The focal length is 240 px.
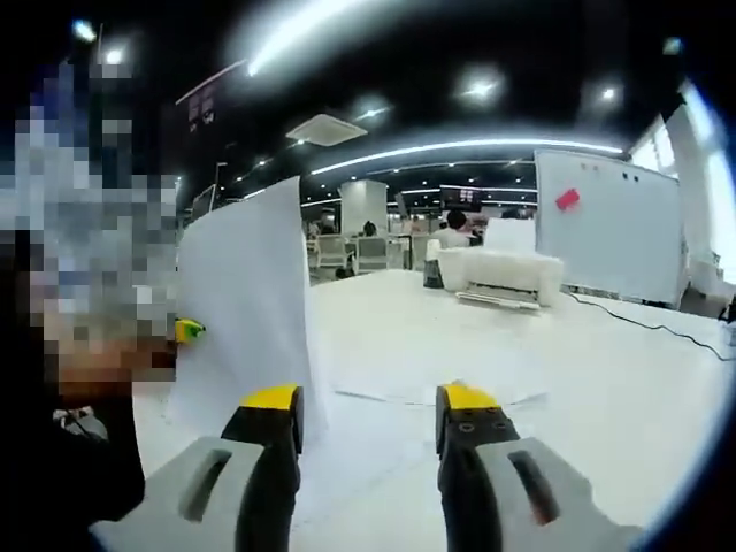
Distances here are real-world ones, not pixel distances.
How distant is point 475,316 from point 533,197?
5.71 metres

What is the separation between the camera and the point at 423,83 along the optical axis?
6.980ft

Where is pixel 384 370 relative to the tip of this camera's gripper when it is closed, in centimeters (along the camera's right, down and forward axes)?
(1.3, 8.3, 22.0)

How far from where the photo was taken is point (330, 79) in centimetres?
206.0

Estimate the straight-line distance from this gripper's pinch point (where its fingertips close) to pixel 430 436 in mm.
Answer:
149

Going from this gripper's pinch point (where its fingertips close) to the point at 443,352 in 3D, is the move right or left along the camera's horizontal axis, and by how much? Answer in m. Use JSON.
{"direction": "right", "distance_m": 0.120}

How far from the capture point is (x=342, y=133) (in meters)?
3.16

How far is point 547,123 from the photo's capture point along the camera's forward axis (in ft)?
7.61

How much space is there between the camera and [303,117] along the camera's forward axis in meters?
2.74

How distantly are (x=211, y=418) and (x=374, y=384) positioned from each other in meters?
0.22

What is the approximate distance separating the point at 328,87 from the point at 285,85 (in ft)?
1.70

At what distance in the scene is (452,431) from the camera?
0.07 metres

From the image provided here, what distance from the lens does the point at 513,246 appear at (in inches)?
33.50

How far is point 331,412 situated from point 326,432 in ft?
0.12

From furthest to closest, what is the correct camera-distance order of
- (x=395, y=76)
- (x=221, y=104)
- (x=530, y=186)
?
(x=530, y=186), (x=395, y=76), (x=221, y=104)

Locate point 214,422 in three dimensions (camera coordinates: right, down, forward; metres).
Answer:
(-0.181, 0.168, 0.204)

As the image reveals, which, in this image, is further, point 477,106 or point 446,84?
point 477,106

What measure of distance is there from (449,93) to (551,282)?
294.1 cm

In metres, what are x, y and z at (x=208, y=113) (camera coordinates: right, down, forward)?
(-0.577, -0.600, 0.571)

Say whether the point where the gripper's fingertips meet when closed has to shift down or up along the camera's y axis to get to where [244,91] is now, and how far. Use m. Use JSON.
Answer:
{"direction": "up", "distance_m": 0.698}

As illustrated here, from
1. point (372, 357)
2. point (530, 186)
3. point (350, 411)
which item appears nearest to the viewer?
point (350, 411)

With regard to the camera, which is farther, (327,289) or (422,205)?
(422,205)

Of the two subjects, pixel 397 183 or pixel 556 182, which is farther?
pixel 397 183

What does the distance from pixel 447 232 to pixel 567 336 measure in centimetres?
212.2

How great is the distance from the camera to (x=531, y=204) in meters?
4.55

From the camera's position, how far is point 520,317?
535 mm

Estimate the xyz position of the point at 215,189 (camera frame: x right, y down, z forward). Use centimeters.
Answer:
(-52.7, -31.1, 67.1)
